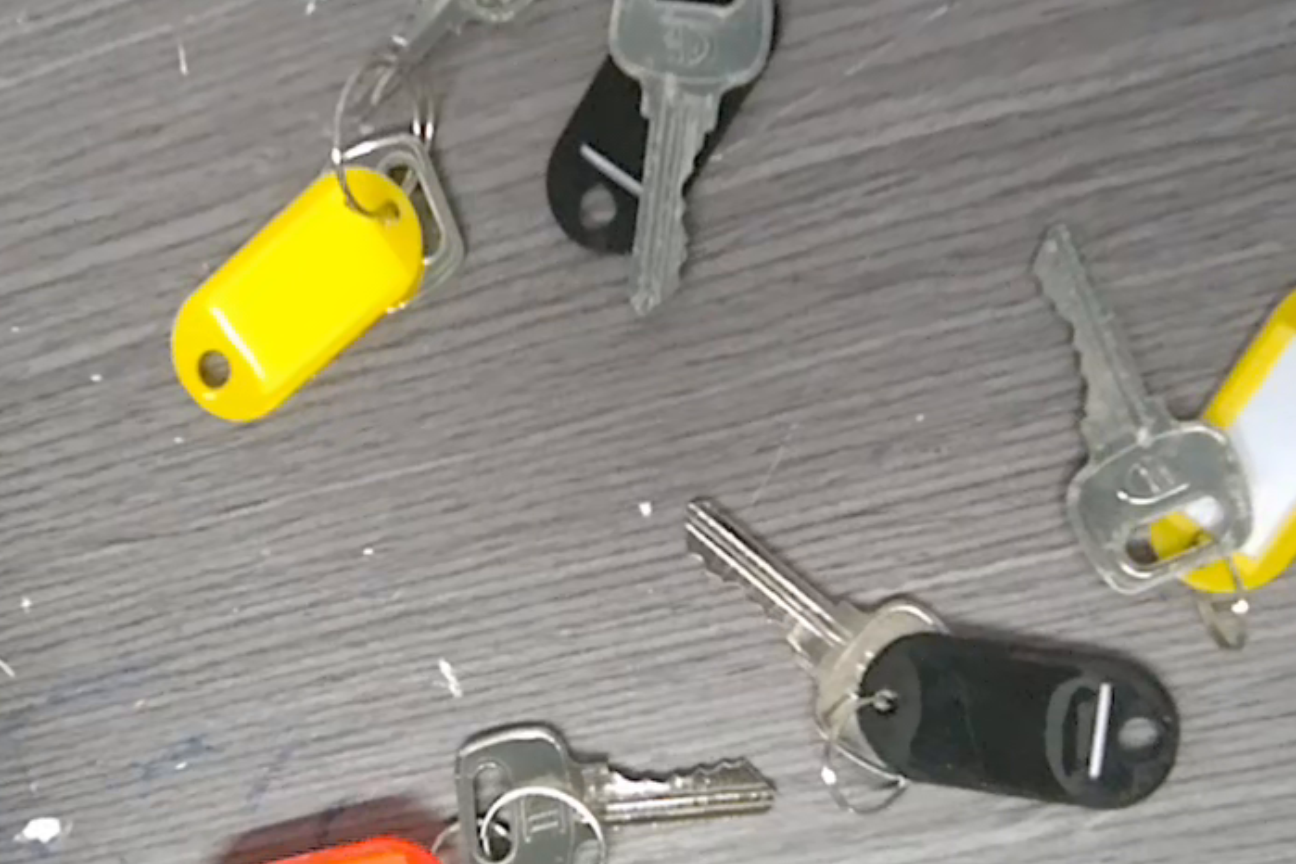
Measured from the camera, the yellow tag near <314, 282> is 20.4 centimeters away.
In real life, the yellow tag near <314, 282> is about 4.9 centimeters long.
